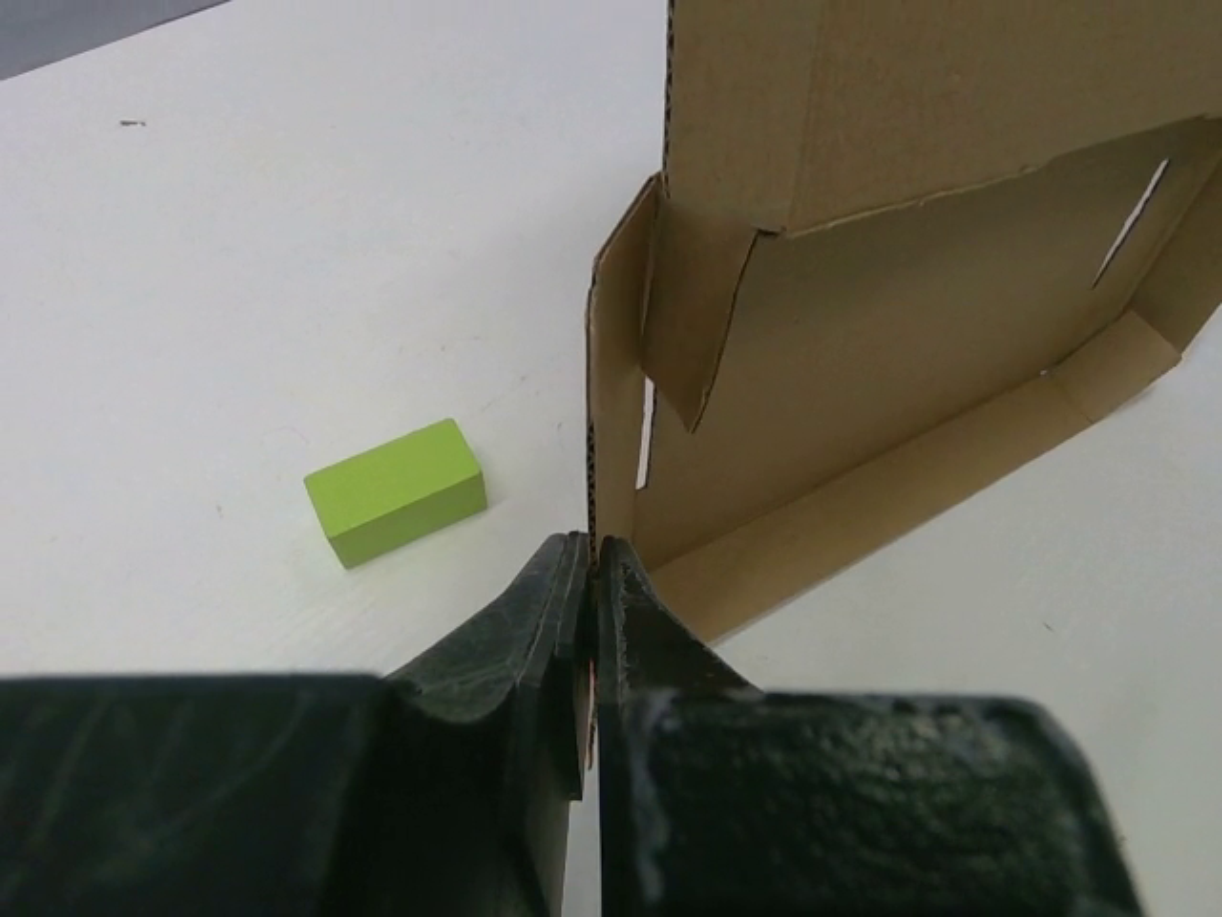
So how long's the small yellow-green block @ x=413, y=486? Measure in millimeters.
50 millimeters
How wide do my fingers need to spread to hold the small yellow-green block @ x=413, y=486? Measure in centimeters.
3.1 centimeters
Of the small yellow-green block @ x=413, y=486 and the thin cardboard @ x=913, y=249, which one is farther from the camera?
the small yellow-green block
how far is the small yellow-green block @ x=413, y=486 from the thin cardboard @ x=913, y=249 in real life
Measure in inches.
6.2 inches
